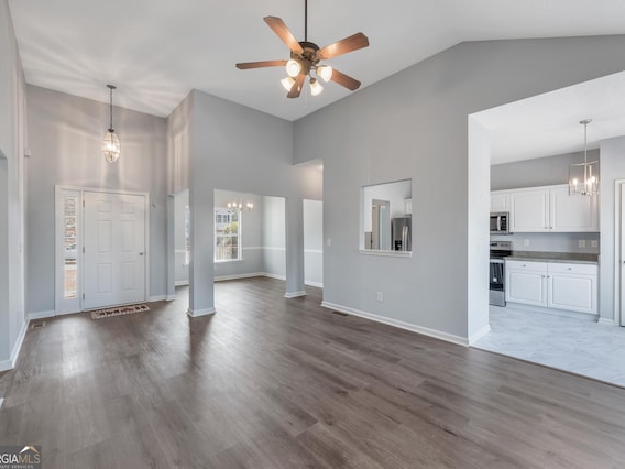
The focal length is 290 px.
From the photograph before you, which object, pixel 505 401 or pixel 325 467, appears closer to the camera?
pixel 325 467

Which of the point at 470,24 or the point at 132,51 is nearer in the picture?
the point at 470,24

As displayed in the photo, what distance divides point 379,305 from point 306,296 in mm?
2112

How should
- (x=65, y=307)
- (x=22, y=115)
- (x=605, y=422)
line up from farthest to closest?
(x=65, y=307), (x=22, y=115), (x=605, y=422)

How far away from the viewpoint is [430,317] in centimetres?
374

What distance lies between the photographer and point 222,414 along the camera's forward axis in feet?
7.27

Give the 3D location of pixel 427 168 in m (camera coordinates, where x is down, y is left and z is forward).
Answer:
(-0.86, -1.52, 3.77)

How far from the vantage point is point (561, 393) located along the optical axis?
238cm

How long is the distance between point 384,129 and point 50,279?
5845 millimetres

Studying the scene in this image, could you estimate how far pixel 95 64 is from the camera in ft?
13.3

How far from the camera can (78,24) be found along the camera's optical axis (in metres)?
3.27

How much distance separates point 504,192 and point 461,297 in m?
3.27

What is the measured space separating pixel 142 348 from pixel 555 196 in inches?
266

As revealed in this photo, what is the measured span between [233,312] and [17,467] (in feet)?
10.7

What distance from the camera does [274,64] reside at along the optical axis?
261 centimetres

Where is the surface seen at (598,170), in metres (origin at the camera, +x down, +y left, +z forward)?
(-1.11, -4.92, 4.80)

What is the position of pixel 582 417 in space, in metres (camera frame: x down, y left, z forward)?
(1.35, -2.00, 2.07)

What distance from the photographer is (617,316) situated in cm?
404

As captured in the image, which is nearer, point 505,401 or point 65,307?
point 505,401

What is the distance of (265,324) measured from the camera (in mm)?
4360

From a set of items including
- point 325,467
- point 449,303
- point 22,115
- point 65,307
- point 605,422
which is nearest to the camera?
point 325,467

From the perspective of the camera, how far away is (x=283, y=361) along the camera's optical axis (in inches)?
122

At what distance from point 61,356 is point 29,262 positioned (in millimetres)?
2343
